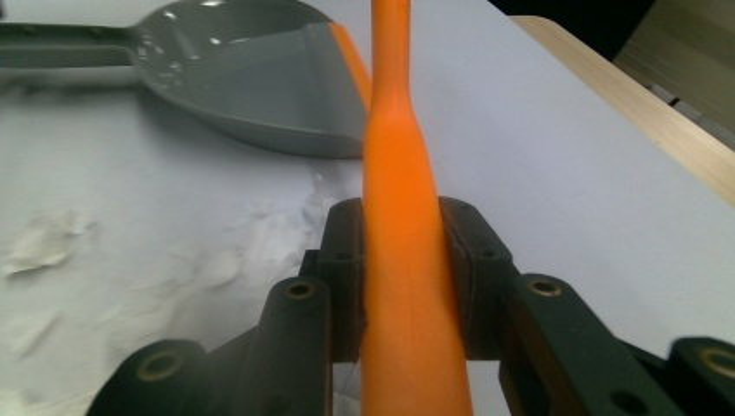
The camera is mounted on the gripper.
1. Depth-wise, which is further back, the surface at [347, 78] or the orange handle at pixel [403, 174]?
surface at [347, 78]
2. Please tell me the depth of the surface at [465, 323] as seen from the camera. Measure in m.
0.077
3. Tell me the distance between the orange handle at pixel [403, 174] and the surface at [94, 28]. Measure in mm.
234
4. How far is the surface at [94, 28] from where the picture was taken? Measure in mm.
221
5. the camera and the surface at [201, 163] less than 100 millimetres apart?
no
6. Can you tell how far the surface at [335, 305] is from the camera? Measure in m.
0.076
